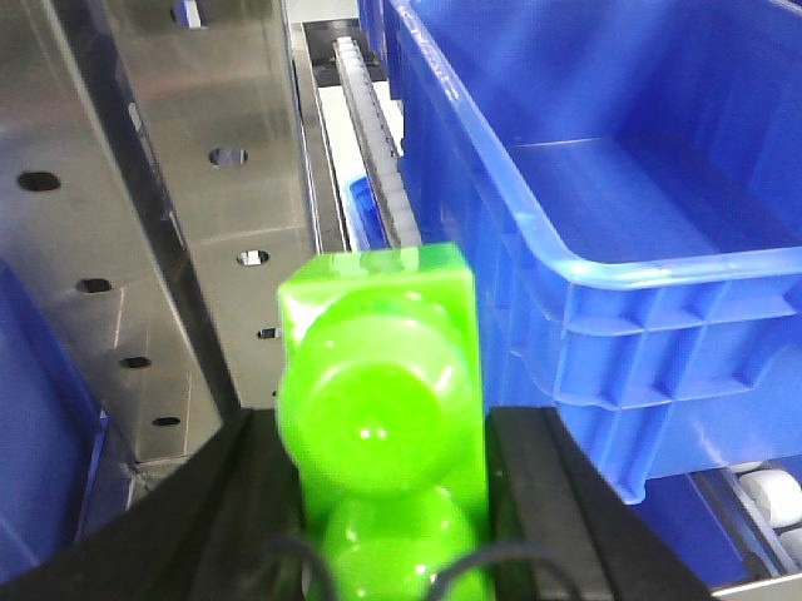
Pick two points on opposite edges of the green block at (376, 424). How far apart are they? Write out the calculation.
Real span ≈ 2.9 cm
Opposite edges: (280, 432), (483, 417)
Apparent span = √((483 - 280)² + (432 - 417)²) = 204 px
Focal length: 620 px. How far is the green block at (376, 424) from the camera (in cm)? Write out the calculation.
Distance from the camera = focal length × real span / apparent span = 620 × 2.9 / 204 = 8.8 cm
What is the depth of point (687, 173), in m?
0.607
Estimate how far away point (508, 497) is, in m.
0.085
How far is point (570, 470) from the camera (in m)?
0.088
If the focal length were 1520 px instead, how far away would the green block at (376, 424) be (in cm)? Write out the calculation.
Distance from the camera = focal length × real span / apparent span = 1520 × 2.9 / 204 = 21.6 cm
